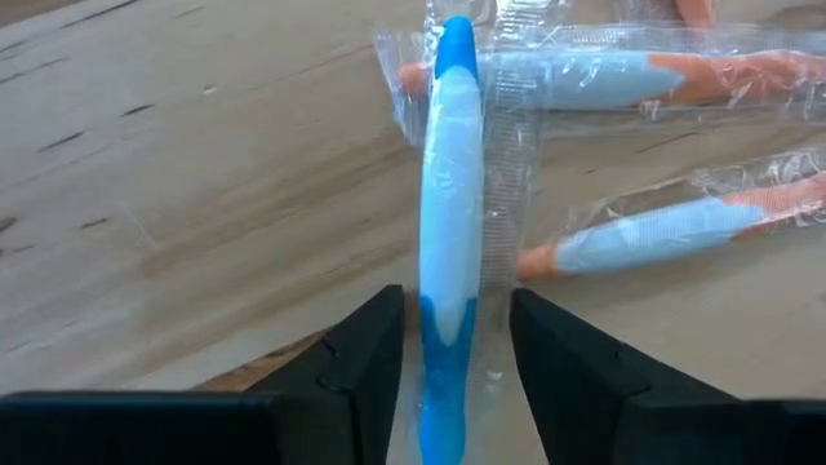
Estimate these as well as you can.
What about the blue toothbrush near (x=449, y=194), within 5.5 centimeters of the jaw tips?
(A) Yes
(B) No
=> (A)
